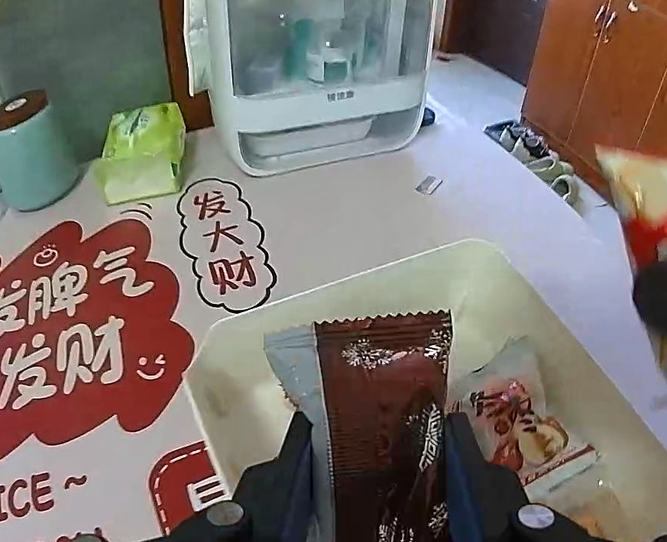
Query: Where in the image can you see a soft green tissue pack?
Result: (142,150)
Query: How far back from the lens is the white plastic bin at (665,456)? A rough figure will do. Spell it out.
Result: twenty-one centimetres
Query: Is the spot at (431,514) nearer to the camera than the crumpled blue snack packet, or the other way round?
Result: not in frame
